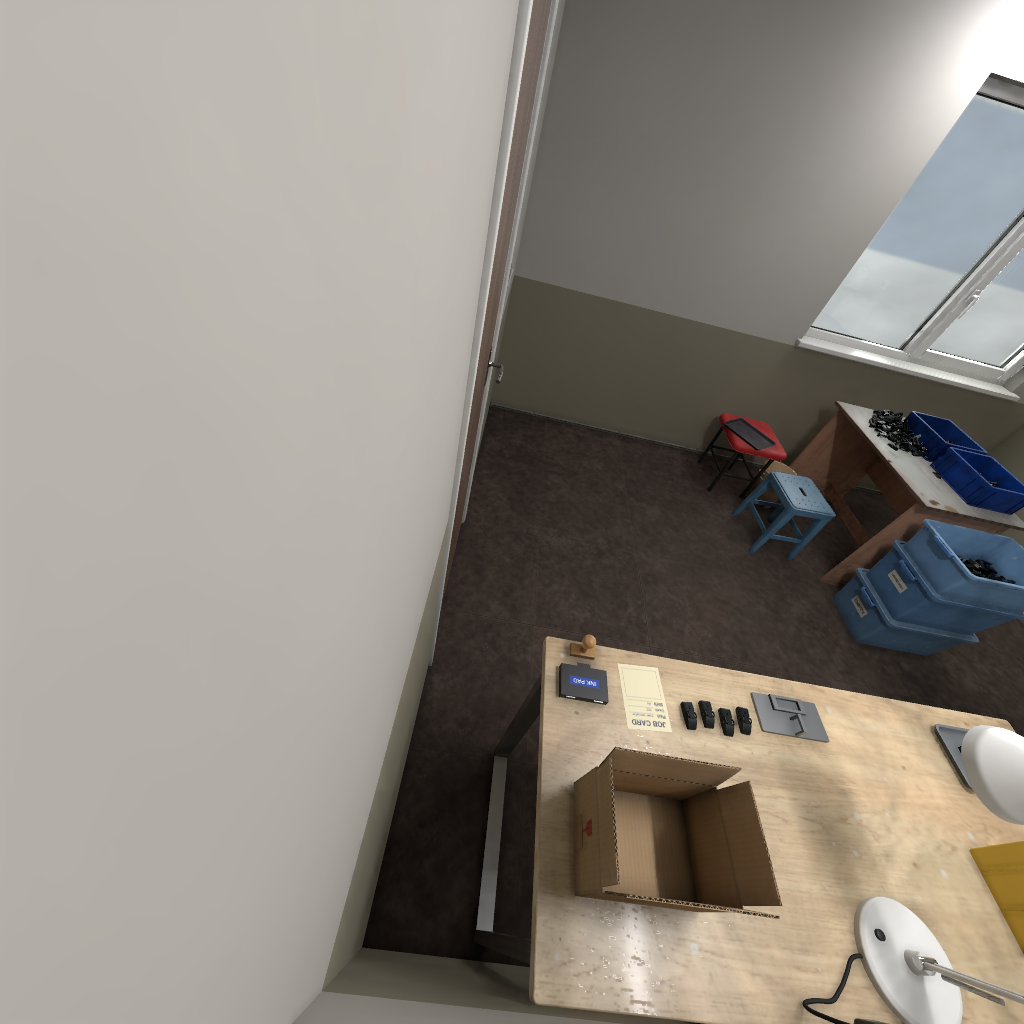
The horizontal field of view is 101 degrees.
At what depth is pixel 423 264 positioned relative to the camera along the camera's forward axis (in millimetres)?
297

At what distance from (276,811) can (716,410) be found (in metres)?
3.48

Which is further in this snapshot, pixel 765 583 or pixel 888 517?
pixel 888 517

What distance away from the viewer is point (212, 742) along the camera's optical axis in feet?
0.47

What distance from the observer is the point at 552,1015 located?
0.58 metres

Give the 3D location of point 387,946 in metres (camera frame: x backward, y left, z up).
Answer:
(-1.236, 0.365, -1.275)

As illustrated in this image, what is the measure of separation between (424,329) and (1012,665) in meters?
3.90

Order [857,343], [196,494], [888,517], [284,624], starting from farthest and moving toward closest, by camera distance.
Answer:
1. [888,517]
2. [857,343]
3. [284,624]
4. [196,494]

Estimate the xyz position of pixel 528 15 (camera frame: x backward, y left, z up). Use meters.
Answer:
(-0.500, -0.020, 0.589)

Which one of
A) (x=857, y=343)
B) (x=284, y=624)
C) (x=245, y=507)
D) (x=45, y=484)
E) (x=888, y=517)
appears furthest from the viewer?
(x=888, y=517)

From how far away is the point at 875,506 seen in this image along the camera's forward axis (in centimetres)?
341.3

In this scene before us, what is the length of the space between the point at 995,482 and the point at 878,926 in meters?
2.67

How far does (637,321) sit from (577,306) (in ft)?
1.33

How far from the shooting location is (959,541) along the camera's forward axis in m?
2.19

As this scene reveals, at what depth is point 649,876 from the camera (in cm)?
75.4

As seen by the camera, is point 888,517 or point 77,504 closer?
point 77,504

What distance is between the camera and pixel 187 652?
0.392ft

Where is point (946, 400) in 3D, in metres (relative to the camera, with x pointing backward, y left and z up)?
(-2.933, -3.025, 0.776)

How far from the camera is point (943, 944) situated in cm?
77.6

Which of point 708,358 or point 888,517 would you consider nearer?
point 708,358

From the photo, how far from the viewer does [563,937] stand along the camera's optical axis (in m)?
0.68

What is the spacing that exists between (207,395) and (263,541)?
2.38 inches

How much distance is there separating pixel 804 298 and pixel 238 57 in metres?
3.30
